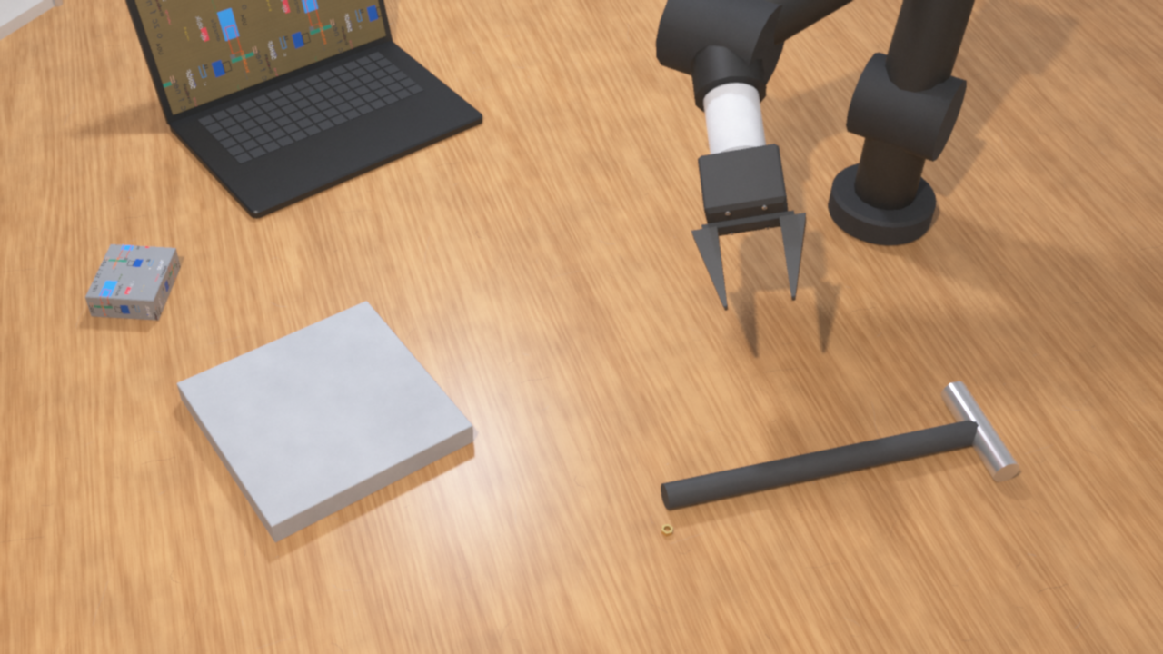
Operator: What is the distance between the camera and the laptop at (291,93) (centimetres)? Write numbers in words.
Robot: One hundred sixty-two centimetres.
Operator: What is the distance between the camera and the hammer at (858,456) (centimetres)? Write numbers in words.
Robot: One hundred twenty-one centimetres.
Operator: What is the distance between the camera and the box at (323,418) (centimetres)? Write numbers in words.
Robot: One hundred twenty-two centimetres.
